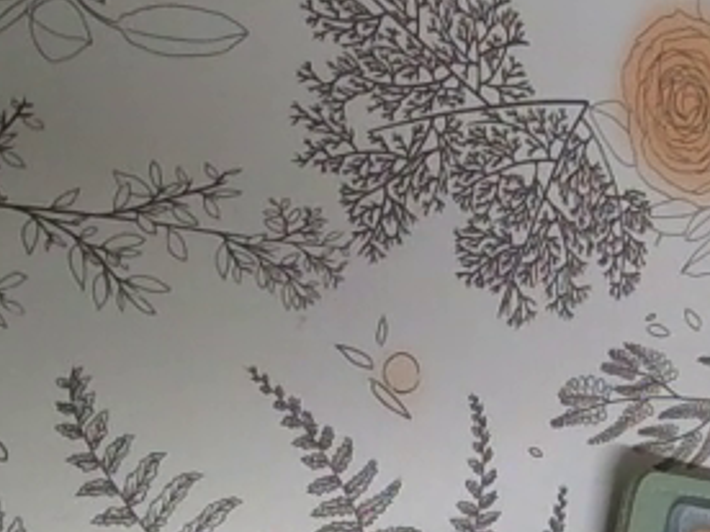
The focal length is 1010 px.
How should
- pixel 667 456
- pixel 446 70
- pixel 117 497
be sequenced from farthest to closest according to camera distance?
pixel 667 456 > pixel 446 70 > pixel 117 497

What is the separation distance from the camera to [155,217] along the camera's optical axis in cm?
16.1

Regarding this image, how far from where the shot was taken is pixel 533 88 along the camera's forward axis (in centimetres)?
19.4

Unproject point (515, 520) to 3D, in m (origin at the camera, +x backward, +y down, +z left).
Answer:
(-0.188, 0.049, -0.031)

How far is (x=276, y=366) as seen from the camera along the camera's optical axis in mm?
168

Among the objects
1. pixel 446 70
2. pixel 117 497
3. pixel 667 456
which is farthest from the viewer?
pixel 667 456

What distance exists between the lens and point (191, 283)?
0.534ft

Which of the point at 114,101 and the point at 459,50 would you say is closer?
the point at 114,101

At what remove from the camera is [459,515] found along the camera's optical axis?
182mm

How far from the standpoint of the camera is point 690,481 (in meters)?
0.200

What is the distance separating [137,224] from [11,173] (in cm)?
1.9

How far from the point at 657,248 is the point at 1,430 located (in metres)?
0.132

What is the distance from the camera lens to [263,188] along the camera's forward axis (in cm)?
16.9

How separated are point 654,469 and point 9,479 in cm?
12.6

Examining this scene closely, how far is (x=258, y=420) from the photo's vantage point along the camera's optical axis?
0.166 metres

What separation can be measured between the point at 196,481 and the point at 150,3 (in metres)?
0.076

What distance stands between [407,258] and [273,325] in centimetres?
2.8

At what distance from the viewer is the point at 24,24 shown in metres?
0.154

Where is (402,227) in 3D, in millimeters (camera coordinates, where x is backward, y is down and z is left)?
(-180, -7, -9)

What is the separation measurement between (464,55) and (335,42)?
26 mm

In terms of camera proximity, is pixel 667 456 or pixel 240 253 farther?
pixel 667 456

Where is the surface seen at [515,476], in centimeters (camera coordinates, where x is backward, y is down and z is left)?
(-18.8, 4.0, -3.1)
